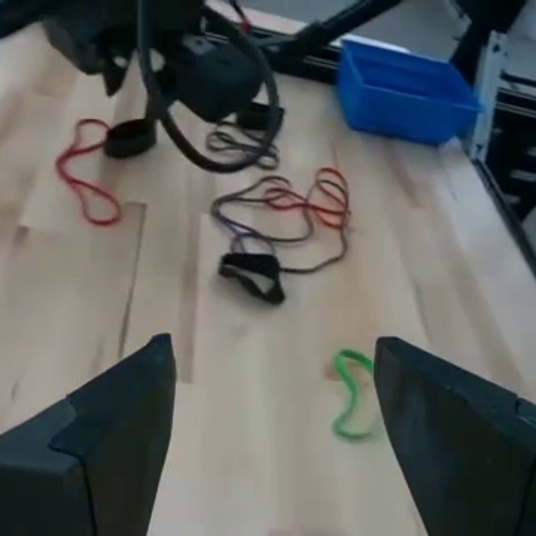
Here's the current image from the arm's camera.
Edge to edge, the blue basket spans 16cm.
